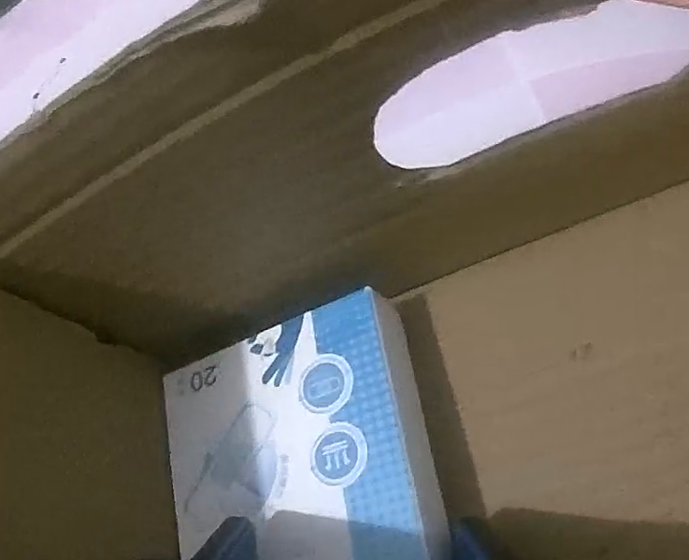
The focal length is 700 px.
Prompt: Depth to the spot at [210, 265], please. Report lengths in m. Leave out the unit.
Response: 0.162

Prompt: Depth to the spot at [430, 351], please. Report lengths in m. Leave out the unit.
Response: 0.177

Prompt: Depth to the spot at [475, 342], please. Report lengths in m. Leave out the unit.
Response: 0.173

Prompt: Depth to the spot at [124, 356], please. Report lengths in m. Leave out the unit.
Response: 0.173

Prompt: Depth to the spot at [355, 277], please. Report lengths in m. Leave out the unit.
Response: 0.177

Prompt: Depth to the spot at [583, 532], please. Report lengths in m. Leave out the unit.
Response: 0.143

